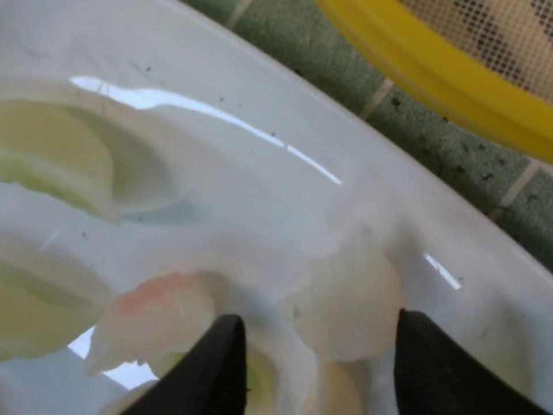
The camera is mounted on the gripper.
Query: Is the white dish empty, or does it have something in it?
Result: It has food-like pieces in it
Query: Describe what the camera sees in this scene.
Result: Several pale, greenish and pinkish pieces that look like dumplings sit in a shiny white dish, with two dark gripper fingers reaching in from the bottom. The dish rests on a green tiled surface with light lines, and part of a yellow-rimmed mesh item shows at the top right.
Query: Tell me how wide the pale dumpling at (347, 311) is. (Unit: m)
Result: 0.037 m
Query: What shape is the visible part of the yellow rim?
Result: A curved arc
